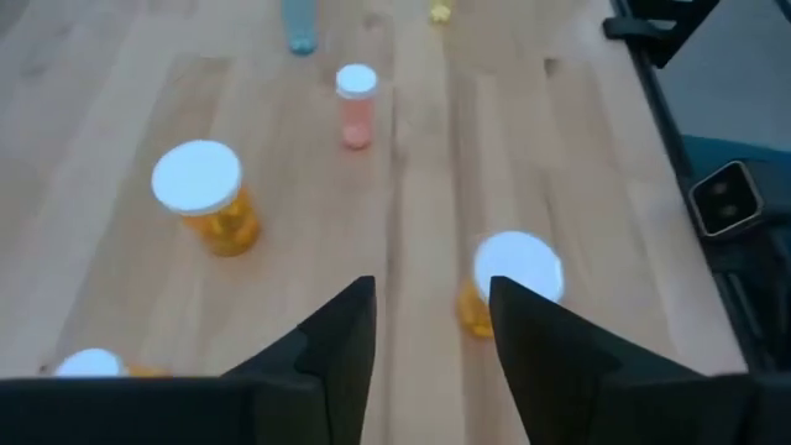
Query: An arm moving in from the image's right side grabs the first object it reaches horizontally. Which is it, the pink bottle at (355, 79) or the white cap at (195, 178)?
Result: the pink bottle
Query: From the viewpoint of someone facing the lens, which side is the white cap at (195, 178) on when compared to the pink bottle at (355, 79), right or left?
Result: right
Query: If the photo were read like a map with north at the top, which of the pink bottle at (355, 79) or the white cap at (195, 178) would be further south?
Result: the white cap
